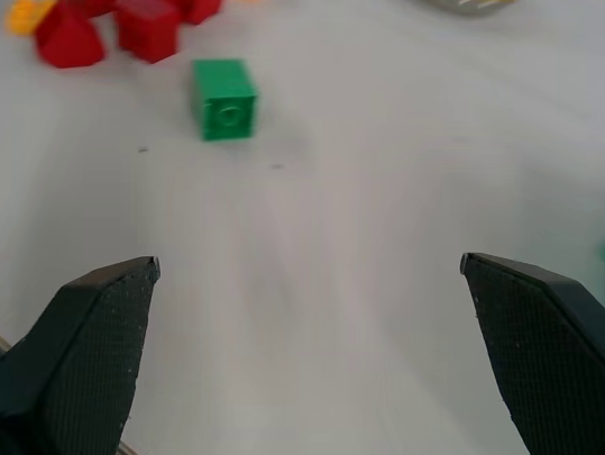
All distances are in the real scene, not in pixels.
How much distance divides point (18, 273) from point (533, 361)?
20.0 cm

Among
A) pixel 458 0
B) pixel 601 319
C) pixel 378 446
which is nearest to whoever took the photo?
pixel 601 319

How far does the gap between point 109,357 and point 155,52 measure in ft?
0.91

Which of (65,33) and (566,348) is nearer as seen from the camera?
(566,348)

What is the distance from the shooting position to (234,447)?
0.513 feet

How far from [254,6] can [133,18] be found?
0.14m

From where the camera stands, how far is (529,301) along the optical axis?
7.7cm

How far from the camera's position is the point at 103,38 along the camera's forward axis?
0.31 meters

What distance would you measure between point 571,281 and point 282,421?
4.82 inches

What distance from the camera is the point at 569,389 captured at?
0.217 feet

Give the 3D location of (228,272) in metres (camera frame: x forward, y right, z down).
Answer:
(0.207, -0.035, 0.021)

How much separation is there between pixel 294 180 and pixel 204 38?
0.521 feet

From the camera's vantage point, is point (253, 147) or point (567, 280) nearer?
point (567, 280)

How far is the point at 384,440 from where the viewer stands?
162 mm

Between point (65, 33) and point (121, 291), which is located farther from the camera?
point (65, 33)

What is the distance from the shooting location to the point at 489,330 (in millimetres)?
92

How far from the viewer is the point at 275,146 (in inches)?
10.63

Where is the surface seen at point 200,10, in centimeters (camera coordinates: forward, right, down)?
(34.3, -7.9, -16.7)

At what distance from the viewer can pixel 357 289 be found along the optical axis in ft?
0.69

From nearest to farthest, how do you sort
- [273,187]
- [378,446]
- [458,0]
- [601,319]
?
1. [601,319]
2. [378,446]
3. [273,187]
4. [458,0]

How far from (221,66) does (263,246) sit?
0.392 feet

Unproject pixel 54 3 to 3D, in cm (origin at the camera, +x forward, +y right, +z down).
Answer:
(27.8, -15.6, -14.1)

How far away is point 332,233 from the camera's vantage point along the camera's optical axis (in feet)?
0.76
